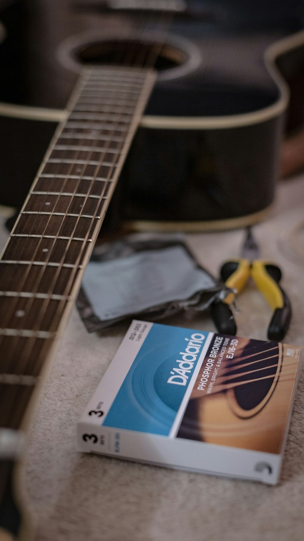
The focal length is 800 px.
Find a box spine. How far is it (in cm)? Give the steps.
Pixel: (179, 453)
Edges: (79, 435), (278, 469)
Size in the image = √((278 - 79)² + (469 - 435)²) = 202 px
True size ≈ 10.7 cm
Depth = focal length × true size / size in the image = 800 × 10.7 / 202 = 42.4 cm
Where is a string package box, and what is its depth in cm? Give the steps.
Pixel: (194, 402)
Edges: (90, 401), (291, 404)
Size in the image = √((291 - 90)² + (404 - 401)²) = 201 px
True size ≈ 11.1 cm
Depth = focal length × true size / size in the image = 800 × 11.1 / 201 = 44.2 cm
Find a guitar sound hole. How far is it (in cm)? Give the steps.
Pixel: (131, 54)
Edges: (73, 52), (187, 56)
Size in the image = √((187 - 73)² + (56 - 52)²) = 114 px
True size ≈ 10.6 cm
Depth = focal length × true size / size in the image = 800 × 10.6 / 114 = 74.4 cm
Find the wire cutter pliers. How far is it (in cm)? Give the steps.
Pixel: (262, 282)
Edges: (247, 229), (269, 338)
Size in the image = √((269 - 247)² + (338 - 229)²) = 111 px
True size ≈ 7.8 cm
Depth = focal length × true size / size in the image = 800 × 7.8 / 111 = 56.2 cm
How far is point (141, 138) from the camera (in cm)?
61.4
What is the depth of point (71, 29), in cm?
77.4
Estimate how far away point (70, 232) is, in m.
0.474
